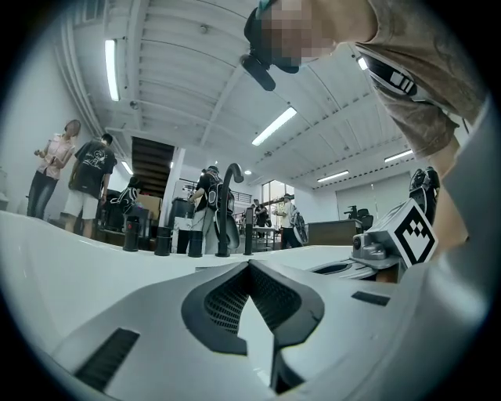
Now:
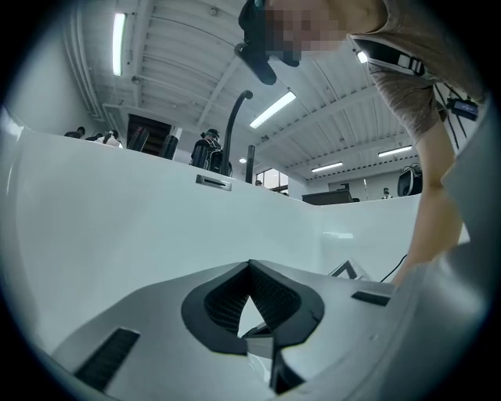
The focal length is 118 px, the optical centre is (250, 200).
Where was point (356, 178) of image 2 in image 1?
[363, 184]
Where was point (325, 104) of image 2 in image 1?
[327, 115]
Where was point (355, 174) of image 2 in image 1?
[362, 180]
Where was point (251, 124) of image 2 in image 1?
[253, 142]
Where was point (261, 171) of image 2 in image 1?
[267, 182]
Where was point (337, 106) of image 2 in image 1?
[340, 116]
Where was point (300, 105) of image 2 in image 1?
[301, 119]
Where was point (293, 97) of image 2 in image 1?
[294, 112]
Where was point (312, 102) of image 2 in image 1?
[314, 114]
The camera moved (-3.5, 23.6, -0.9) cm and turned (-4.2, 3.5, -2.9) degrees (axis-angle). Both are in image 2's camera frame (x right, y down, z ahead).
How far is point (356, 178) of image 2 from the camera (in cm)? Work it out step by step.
Same point in image 1: (363, 184)
Lens distortion: too large to triangulate
Depth ≈ 423.6 cm
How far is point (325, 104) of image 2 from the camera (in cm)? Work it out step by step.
Same point in image 1: (327, 115)
Lens distortion: too large to triangulate
Depth ≈ 186.2 cm
